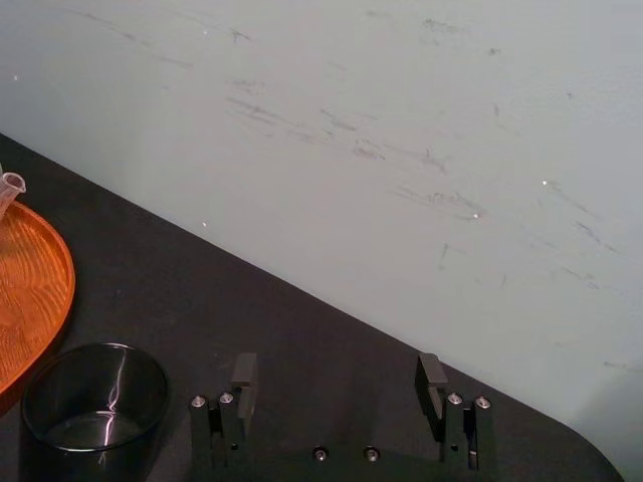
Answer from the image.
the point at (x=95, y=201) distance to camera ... 17.9 inches.
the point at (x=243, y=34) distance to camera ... 15.1 inches.
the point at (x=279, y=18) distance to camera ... 14.5 inches.
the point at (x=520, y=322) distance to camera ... 15.6 inches.
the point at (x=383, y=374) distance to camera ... 14.7 inches.
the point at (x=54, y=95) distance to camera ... 18.7 inches.
